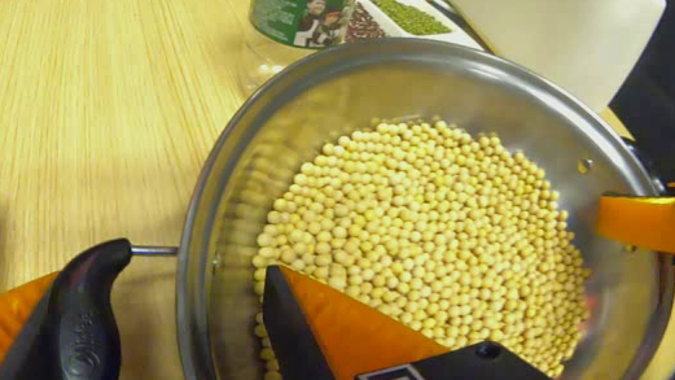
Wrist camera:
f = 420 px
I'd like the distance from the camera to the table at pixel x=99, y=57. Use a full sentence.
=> From the lens, the table at pixel x=99, y=57 is about 24.1 cm away.
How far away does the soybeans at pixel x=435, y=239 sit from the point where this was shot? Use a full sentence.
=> Along the camera's viewing axis, the soybeans at pixel x=435, y=239 is 22.2 cm out.
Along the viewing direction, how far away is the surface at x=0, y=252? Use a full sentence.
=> Measured from the camera, the surface at x=0, y=252 is 15.1 cm away.
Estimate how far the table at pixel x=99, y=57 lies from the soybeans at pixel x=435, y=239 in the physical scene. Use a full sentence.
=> The table at pixel x=99, y=57 lies at a distance from the soybeans at pixel x=435, y=239 of about 26.2 cm.
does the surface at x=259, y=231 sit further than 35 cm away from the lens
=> no
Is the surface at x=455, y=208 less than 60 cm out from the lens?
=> yes
